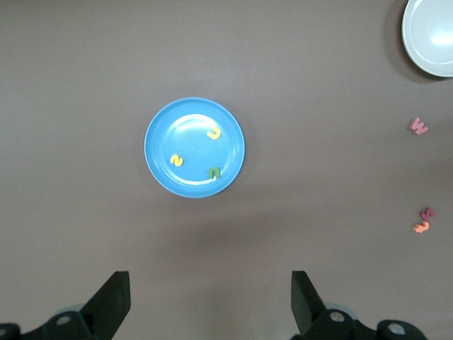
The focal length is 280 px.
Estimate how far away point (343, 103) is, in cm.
55.4
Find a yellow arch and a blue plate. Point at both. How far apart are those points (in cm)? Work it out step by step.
Yellow arch: pixel (213, 132), depth ≈ 55.2 cm
Blue plate: pixel (192, 183), depth ≈ 56.5 cm
Gap in the image plane ≈ 11.2 cm
Depth gap = 56.5 − 55.2 = 1.3 cm
Total distance = √(gap in the image plane² + depth gap²) = √(11.2² + 1.3²) = 11.3 cm
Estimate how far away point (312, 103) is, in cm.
55.3
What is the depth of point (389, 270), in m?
0.61
